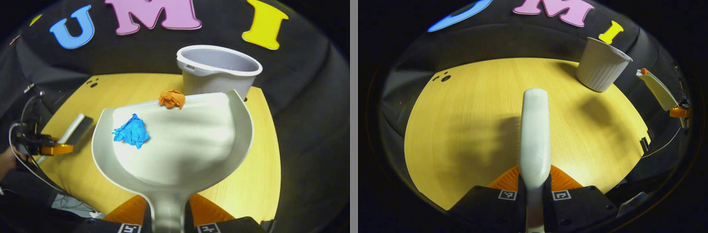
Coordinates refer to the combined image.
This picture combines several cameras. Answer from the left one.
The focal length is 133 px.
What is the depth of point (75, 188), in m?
0.24
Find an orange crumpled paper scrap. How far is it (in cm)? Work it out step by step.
Location: (171, 98)
Edges: (159, 98), (185, 99)
Size in the image = √((185 − 159)² + (99 − 98)²) = 26 px
True size ≈ 3.5 cm
Distance = focal length × true size ÷ size in the image = 133 × 3.5 ÷ 26 = 17.9 cm
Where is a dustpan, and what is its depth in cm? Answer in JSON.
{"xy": [188, 146], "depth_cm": 15.0}
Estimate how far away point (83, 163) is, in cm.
27.9
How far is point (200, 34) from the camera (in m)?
0.28
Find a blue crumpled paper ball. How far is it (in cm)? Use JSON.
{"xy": [131, 132], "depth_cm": 16.7}
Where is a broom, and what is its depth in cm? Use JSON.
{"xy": [74, 131], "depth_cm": 25.5}
